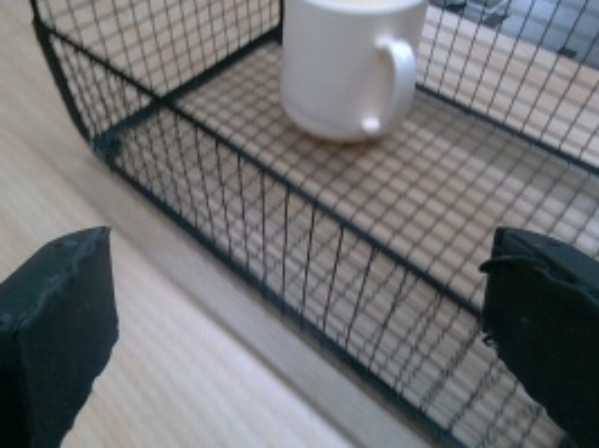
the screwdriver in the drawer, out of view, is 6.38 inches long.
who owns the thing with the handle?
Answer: the photo can't tell me who owns it.
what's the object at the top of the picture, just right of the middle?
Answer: it's a mug with a handle, sitting in the wire basket.
Estimate the camera's range to pixel [382, 267]. Reply in plain English.
Answer: About 10.8 inches from the camera.
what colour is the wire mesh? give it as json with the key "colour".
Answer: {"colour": "black"}
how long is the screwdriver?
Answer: 6.38 inches
Identify whichever of pixel [5, 117] and pixel [454, 285] lies farther from the camera. Reply in plain English.
Answer: Pixel [5, 117] is farther.
